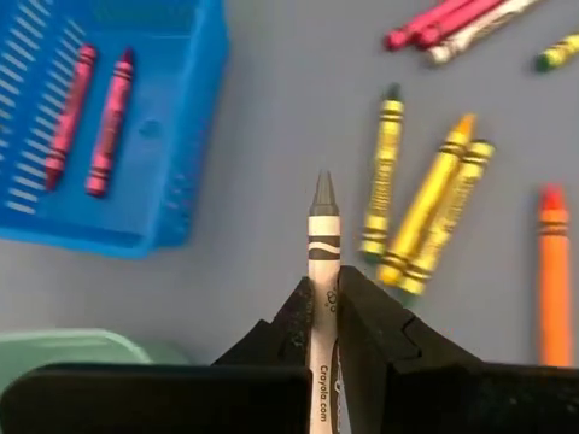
1. Determine whether the spot at pixel (251, 412) is located at a distance greater than 5 cm from the camera.
[A] No
[B] Yes
A
2. Determine whether the spot at pixel (88, 94) is located at a distance greater than 45 cm from the camera.
[A] Yes
[B] No
B
3. Determine whether the spot at pixel (35, 164) is located at a distance greater than 36 cm from the camera.
[A] No
[B] Yes
A
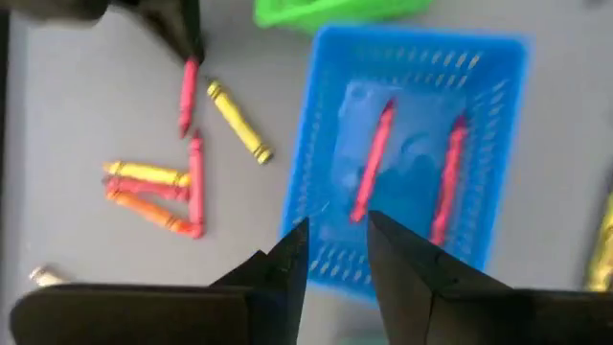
4. Determine whether the spot at pixel (37, 28) is located at a distance greater than 20 cm from the camera.
[A] No
[B] Yes
B
5. Determine whether the spot at pixel (101, 192) is located at a distance greater than 50 cm from the camera.
[A] Yes
[B] No
B
6. Determine whether the spot at pixel (143, 64) is located at a distance greater than 10 cm from the camera.
[A] Yes
[B] No
A
